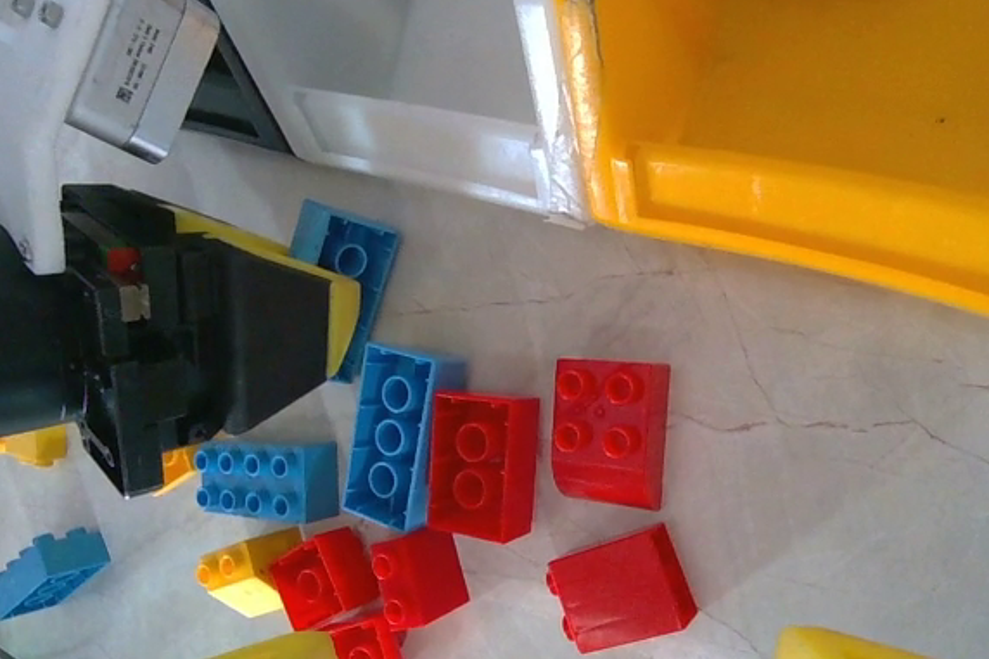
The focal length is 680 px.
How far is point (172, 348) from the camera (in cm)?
18.6
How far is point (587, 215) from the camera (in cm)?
19.1
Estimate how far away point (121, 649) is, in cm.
36.6
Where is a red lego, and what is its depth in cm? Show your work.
Location: (621, 588)
Edges: (564, 612), (682, 573)
Span in pixels = sqrt((682 - 564)^2 + (612 - 573)^2) = 124 px
Real span: about 4.0 cm
Depth = focal length * real span / span in pixels = 680 * 4.0 / 124 = 21.9 cm
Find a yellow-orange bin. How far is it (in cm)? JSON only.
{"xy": [898, 139], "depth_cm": 18.2}
